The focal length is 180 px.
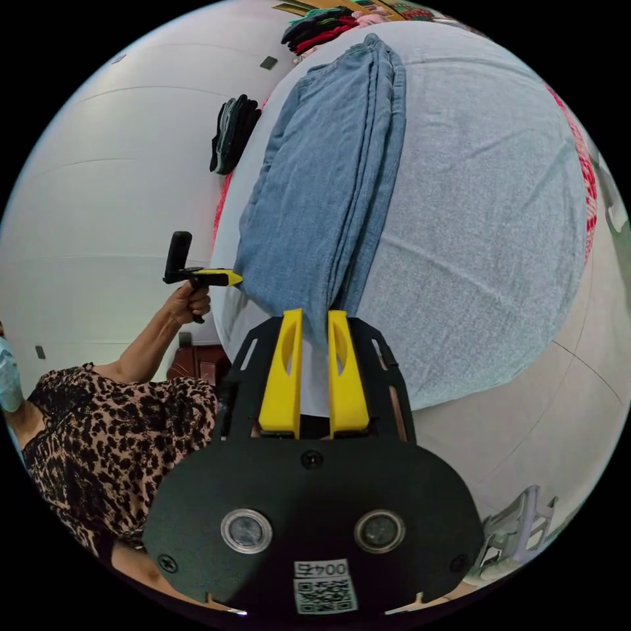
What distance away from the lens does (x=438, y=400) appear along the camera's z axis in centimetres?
11.9

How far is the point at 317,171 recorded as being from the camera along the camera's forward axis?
19.0cm

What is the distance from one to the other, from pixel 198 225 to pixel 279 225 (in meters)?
0.902

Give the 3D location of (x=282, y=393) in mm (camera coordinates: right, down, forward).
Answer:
(-14, 29, 70)

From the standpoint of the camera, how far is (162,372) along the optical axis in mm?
968

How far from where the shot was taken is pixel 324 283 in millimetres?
168

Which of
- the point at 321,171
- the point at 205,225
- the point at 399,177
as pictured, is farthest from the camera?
the point at 205,225

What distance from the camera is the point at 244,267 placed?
0.343m

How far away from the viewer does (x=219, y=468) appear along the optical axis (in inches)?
1.57

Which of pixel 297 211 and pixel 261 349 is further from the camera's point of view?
pixel 297 211

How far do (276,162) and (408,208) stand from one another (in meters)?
0.295

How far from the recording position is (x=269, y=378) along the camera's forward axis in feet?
0.247

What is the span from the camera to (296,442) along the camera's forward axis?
0.161ft

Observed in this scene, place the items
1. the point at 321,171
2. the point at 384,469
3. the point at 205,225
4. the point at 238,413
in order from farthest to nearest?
the point at 205,225, the point at 321,171, the point at 238,413, the point at 384,469

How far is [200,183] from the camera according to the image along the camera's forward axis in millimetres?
704

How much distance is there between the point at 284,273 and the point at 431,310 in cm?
18.5

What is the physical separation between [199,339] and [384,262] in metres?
1.248

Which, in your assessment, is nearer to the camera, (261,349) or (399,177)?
(261,349)

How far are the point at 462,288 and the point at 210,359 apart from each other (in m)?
1.229

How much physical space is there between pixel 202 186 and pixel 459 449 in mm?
1279

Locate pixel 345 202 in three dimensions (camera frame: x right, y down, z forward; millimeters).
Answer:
(27, -113, 153)

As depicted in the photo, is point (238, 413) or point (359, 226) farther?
point (359, 226)

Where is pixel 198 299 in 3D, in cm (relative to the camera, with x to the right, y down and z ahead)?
(-24.9, -4.6, 33.7)
